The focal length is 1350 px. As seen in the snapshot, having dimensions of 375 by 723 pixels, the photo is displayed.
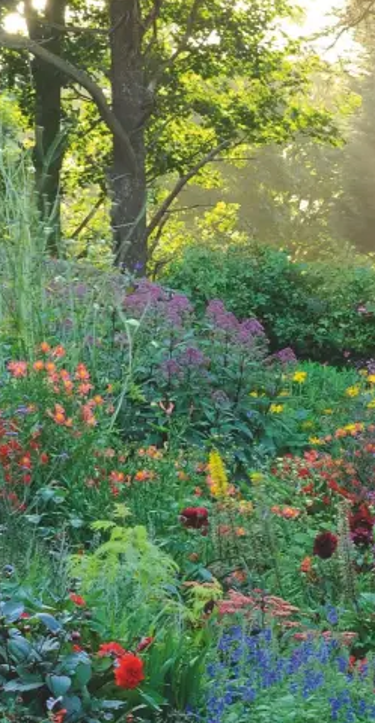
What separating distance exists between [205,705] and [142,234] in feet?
38.9

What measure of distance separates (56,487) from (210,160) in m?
14.6

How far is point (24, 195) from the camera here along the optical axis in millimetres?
8073

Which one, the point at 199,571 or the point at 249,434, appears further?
the point at 249,434

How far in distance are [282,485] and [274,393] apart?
7.86ft

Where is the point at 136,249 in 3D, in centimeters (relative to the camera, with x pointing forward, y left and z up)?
(1607, 61, 132)

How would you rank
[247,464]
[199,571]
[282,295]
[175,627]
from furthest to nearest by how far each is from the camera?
[282,295]
[247,464]
[199,571]
[175,627]

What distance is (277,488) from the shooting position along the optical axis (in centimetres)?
768

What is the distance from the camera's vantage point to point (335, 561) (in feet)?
19.5

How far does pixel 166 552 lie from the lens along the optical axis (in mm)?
6408

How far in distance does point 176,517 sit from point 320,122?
15907 mm

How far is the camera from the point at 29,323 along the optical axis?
7.93m

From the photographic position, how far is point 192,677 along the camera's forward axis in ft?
15.0

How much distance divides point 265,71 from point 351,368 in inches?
348

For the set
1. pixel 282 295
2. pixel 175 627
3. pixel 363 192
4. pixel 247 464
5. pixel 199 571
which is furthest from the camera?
pixel 363 192

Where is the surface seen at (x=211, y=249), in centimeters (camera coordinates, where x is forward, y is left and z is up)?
(1501, -26, 123)

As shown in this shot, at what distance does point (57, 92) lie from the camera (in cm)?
1850

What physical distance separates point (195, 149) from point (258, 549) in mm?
16224

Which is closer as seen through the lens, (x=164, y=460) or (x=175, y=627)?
(x=175, y=627)

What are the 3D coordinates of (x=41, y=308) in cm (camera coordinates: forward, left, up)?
(808, 87, 32)

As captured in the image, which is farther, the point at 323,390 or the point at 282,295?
the point at 282,295

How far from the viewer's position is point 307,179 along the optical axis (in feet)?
149

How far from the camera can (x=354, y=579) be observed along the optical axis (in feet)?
19.3
